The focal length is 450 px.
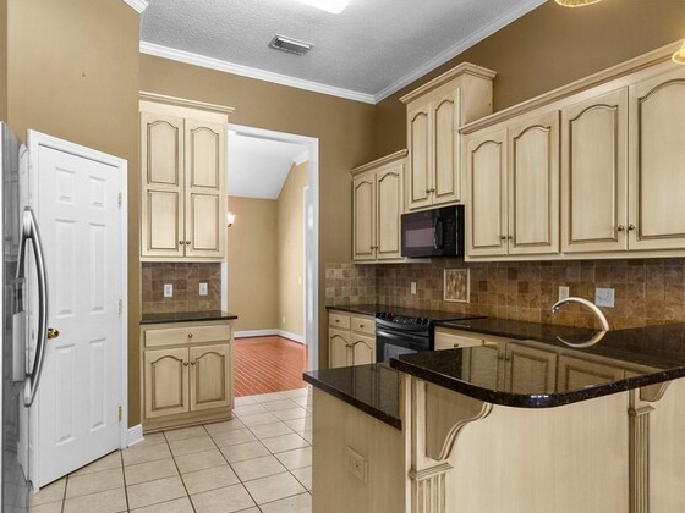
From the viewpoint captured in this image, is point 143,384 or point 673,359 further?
point 143,384

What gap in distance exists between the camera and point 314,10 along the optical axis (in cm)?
332

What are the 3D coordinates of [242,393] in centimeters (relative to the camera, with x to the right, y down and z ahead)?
(-101, 140, 459)

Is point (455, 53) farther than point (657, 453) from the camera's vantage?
Yes

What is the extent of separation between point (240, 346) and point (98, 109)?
500 cm

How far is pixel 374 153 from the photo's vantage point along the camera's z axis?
5.04 meters

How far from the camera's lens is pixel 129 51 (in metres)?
3.29

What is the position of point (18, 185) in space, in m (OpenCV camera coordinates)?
(-1.31, -0.29, 1.85)

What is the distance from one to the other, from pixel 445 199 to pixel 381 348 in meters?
1.34

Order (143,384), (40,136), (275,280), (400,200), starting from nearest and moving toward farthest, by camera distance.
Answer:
1. (40,136)
2. (143,384)
3. (400,200)
4. (275,280)

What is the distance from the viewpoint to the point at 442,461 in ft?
3.59

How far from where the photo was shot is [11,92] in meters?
2.51

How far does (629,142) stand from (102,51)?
3293mm

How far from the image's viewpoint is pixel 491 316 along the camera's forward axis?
3434 mm

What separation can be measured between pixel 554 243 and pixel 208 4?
2.91m

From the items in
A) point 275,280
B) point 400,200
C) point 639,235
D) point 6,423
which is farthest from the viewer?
point 275,280

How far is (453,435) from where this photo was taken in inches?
39.7

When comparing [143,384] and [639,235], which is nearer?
[639,235]

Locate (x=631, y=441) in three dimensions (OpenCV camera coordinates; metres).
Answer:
(0.94, 0.60, 1.43)

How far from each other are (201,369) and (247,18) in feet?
9.10

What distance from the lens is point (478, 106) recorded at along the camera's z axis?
134 inches

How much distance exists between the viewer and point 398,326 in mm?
3522

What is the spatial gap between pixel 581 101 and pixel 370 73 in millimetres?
2395
